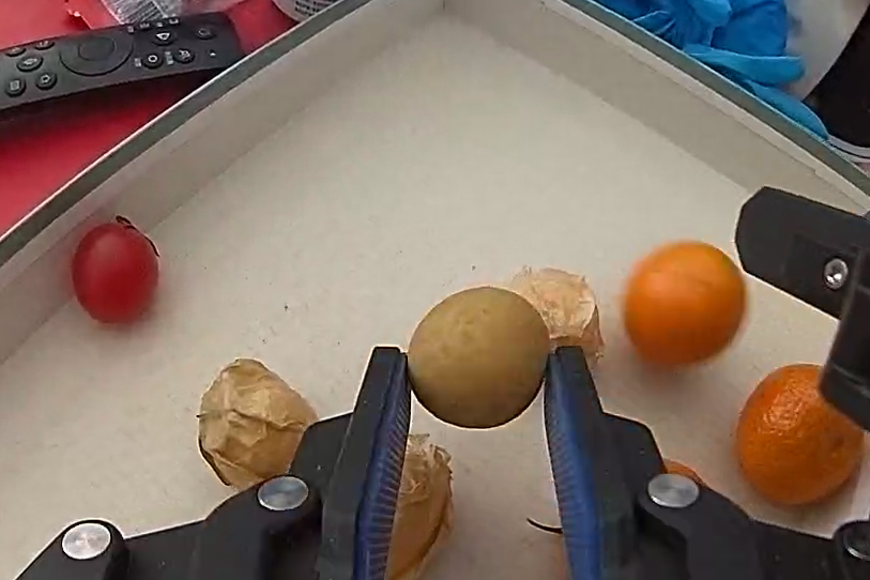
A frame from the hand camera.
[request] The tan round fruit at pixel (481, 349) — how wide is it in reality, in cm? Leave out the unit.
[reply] 2.5
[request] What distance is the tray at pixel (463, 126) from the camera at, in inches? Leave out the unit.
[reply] 8.7
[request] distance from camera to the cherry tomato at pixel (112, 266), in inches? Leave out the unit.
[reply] 5.5
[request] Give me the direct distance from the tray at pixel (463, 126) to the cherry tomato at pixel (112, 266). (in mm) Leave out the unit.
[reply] 123
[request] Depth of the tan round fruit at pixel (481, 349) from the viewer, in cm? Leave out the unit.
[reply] 11.0
